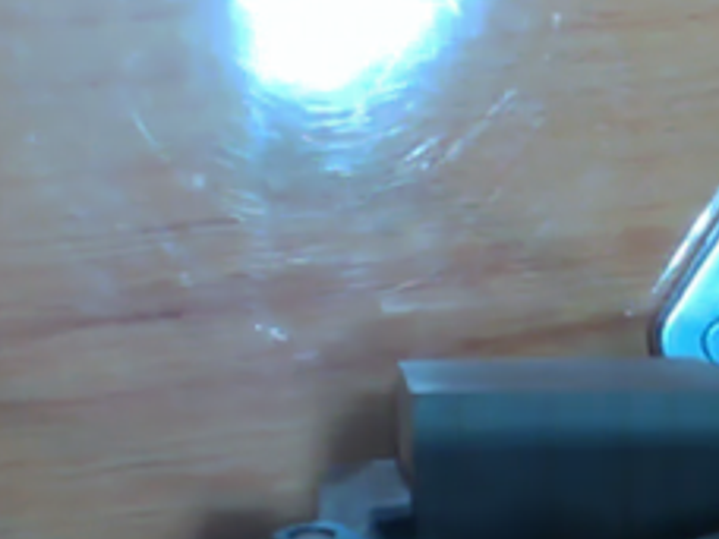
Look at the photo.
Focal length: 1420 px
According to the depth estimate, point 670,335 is 27.6 cm from the camera.
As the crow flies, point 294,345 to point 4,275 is 6.0 cm.
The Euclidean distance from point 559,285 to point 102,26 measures 10.5 cm.
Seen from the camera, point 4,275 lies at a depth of 28.5 cm.
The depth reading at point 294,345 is 28.7 cm.
